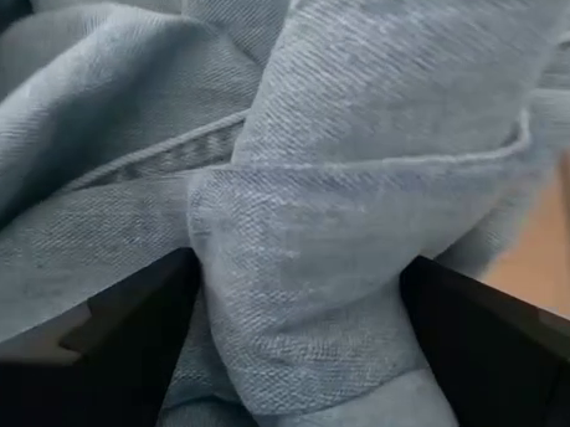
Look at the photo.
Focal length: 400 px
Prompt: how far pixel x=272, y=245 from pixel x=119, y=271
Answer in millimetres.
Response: Approximately 44 mm.

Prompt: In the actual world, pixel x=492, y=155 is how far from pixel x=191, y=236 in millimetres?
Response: About 67 mm, straight-line.

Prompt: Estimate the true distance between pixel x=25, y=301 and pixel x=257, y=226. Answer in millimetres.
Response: Looks like 62 mm.

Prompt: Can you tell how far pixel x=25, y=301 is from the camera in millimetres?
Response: Somewhere near 94 mm.

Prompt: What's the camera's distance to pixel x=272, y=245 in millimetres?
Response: Somewhere near 81 mm.

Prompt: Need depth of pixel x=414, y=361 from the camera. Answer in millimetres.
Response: I'd say 91 mm.

